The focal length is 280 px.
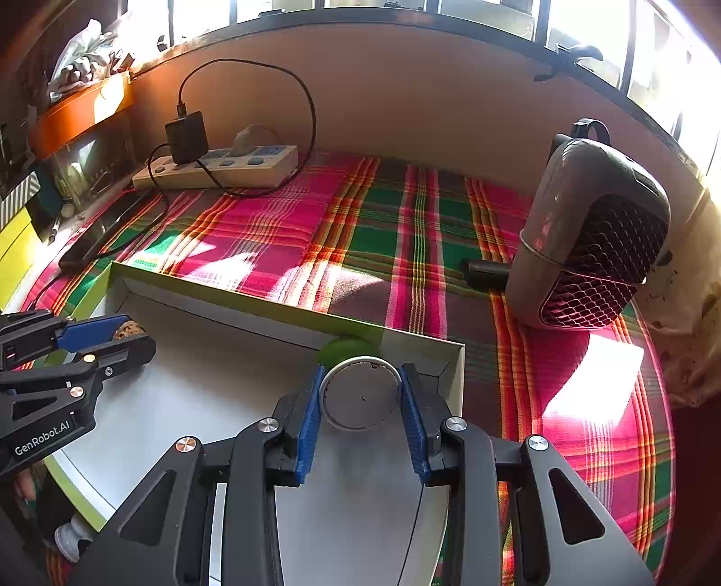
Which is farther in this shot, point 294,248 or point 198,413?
point 294,248

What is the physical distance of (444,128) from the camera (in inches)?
11.56

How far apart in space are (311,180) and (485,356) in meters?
0.255

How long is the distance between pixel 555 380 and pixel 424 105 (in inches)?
12.95

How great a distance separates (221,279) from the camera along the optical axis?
18.4 centimetres

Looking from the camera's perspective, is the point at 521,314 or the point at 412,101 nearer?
the point at 521,314

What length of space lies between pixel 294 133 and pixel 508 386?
39.4cm

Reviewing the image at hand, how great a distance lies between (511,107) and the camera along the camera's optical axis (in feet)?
0.788

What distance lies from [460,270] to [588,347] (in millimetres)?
128

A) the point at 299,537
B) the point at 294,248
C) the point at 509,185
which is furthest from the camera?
the point at 509,185

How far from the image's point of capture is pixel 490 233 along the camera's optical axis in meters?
0.245

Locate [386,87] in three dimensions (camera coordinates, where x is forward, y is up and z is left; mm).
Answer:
(269, 268, -35)

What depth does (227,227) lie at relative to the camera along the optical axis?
0.748ft

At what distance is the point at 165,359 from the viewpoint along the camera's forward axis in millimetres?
140

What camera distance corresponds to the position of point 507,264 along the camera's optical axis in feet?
0.664

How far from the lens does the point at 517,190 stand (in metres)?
0.321

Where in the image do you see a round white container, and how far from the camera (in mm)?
(361, 399), 103 mm

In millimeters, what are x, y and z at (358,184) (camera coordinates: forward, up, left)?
(288, 131, 0)
